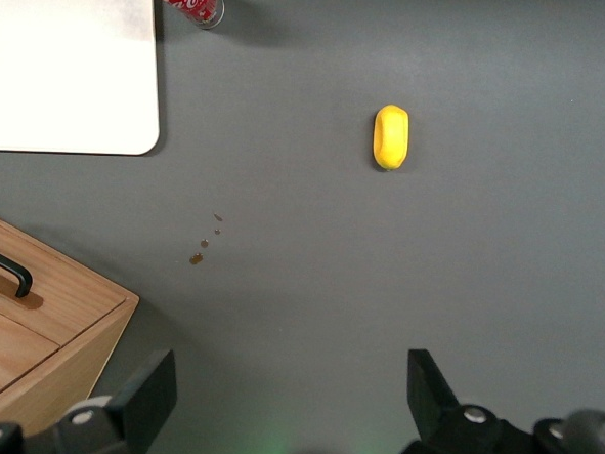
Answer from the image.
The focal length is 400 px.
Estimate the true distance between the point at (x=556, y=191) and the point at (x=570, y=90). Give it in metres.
0.137 m.

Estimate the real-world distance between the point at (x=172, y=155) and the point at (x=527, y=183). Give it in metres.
0.504 m.

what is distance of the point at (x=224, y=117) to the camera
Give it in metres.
0.545 m.

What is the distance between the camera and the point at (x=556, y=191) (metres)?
0.547 m.

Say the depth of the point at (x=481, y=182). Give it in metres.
0.549 m.

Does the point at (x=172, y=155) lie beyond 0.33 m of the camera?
Yes.

